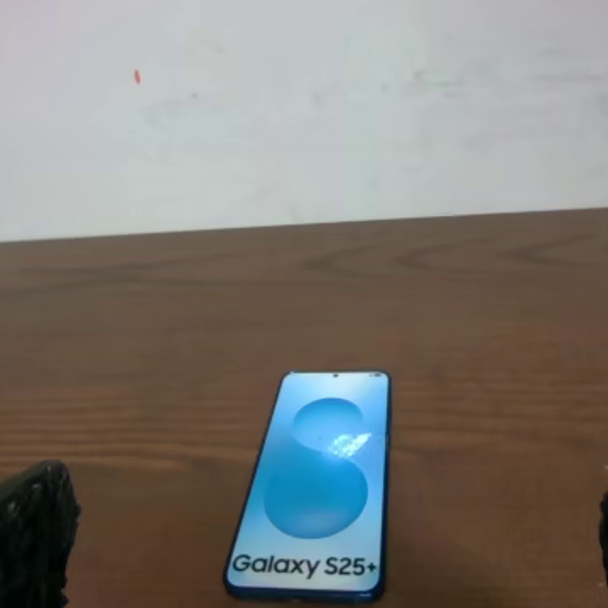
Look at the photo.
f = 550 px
Getting the fingertips onto the phone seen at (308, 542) requires moving 2 centimetres to the left, 15 centimetres down and 12 centimetres forward.
